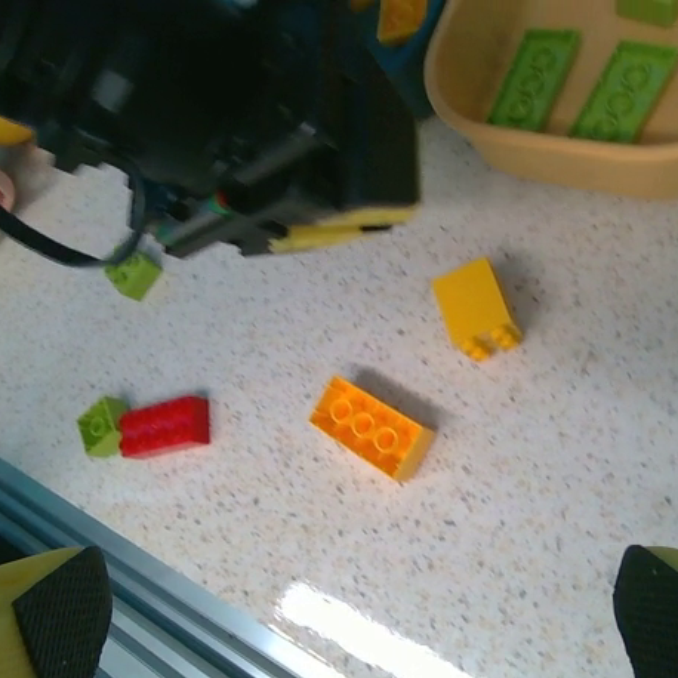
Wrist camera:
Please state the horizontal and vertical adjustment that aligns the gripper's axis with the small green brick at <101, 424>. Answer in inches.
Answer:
Move the gripper 7.2 inches left and 5.9 inches down.
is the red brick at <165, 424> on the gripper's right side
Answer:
No.
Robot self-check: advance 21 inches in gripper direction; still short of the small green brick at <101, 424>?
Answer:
No.
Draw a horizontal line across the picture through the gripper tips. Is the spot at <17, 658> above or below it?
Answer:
The spot at <17, 658> appears below the gripper tips in the picture.
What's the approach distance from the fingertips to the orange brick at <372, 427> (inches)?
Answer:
The orange brick at <372, 427>: 7.7 inches.
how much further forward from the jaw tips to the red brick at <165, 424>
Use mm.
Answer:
About 257 millimeters.
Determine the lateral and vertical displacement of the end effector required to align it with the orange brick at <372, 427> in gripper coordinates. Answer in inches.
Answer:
The sideways and vertical offset from the gripper's axis to the orange brick at <372, 427> is 0.3 inches right and 3.8 inches down.
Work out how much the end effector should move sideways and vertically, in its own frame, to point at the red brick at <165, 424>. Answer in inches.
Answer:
Aligning the claw with the red brick at <165, 424> in the gripper's frame takes 5.0 inches left and 5.3 inches down.
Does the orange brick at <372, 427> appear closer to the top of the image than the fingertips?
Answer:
Yes.
